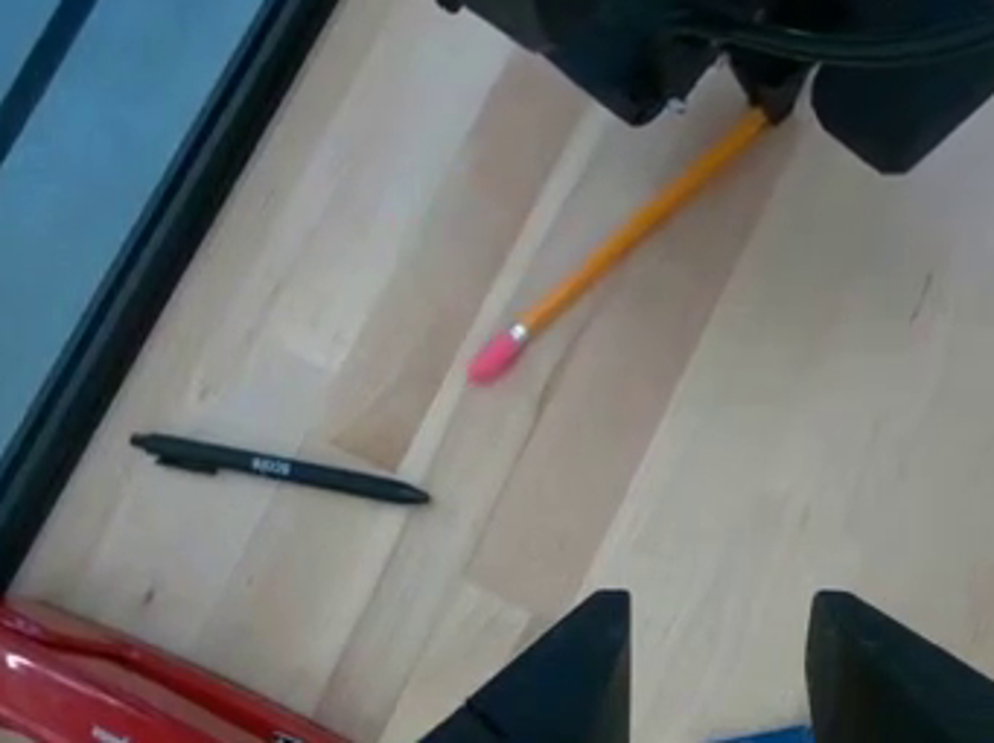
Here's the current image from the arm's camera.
Q: Suppose a hand presses on the camera-view right side of the red stapler and shoves it sideways; will the red stapler go away from the gripper or toward the gripper?
A: away from the gripper
Q: If the red stapler gets towed away from the middle of the image, which side goes first, left or right?
A: left
